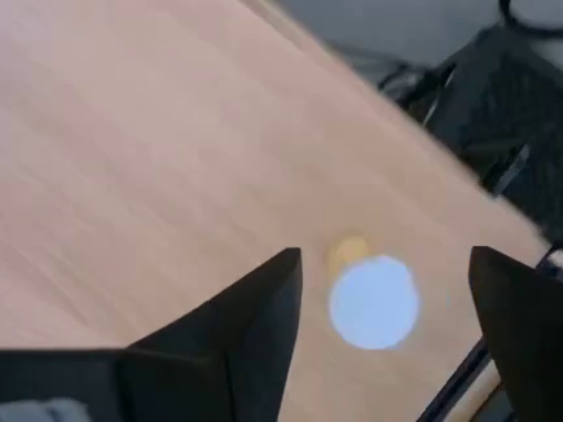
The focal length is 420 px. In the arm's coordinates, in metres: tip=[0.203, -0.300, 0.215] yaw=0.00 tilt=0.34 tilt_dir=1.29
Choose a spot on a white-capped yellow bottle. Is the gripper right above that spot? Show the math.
White-capped yellow bottle: at (373, 299)
Going straight down, the gripper lands at: (375, 251)
Gap right in the picture ≈ 0.000 m
Gap up in the picture ≈ -0.014 m
Picture right, in the arm's axes = (cos(yaw), sin(yaw)) = (cos(0.00), sin(0.00)) = (1.000, 0.000)
Picture up, in the arm's axes = (-sin(yaw), cos(yaw)) = (0.000, 1.000)
Move = gap right * picture right + gap up * picture up = 0.000 * (1.000, 0.000) + (-0.014) * (0.000, 1.000) = (0.000, -0.014) m
Target = tip + move = (0.203, -0.300) + (0.000, -0.014) = (0.203, -0.314) m
Distance to move = sqrt(0.000^2 + (-0.014)^2) = 0.014 m
Lined up (within 0.02 m)? 0.014 < 0.02, so yes
